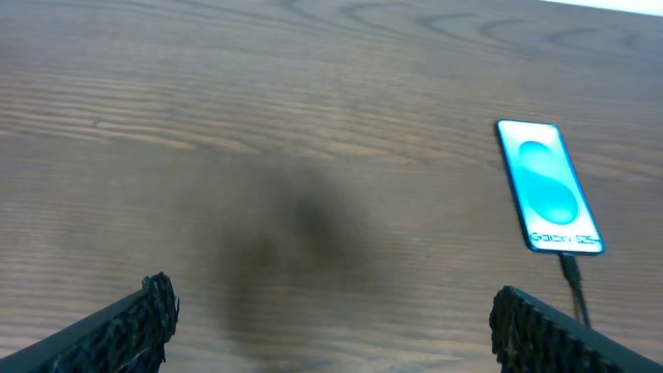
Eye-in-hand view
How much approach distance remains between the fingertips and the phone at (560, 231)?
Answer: Around 19.9 centimeters to go.
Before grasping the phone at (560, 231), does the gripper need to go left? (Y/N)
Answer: N
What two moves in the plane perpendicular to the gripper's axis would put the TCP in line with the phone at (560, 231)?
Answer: Go 21.8 centimeters to the right and 10.7 centimeters down.
